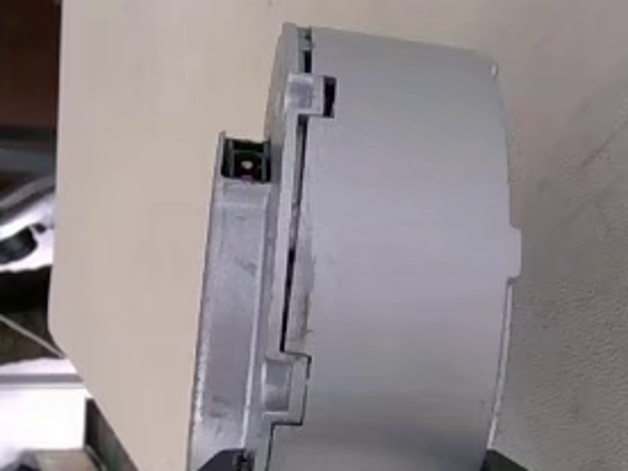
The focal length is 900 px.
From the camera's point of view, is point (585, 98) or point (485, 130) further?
point (585, 98)

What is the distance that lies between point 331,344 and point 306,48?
36 mm

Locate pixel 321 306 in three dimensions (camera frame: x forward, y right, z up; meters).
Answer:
(0.088, 0.001, -0.007)

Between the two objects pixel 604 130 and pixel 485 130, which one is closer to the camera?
pixel 485 130

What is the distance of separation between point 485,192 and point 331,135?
1.7cm

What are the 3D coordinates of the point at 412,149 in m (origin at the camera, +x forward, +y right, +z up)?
(0.095, 0.010, 0.009)

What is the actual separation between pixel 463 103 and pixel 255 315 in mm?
32

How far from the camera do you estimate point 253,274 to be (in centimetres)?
9.7

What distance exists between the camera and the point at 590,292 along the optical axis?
6.12 inches

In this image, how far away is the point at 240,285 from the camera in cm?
9.8

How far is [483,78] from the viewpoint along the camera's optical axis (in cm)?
10.5

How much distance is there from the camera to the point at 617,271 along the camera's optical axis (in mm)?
150

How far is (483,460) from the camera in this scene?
0.298 feet

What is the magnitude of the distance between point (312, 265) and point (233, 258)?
1.3cm

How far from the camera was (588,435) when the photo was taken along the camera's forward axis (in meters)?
0.154

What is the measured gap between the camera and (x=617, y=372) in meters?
0.149

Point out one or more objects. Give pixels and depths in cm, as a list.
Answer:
- flat grey lid [235, 317]: 9.8 cm
- motor housing [403, 292]: 8.9 cm
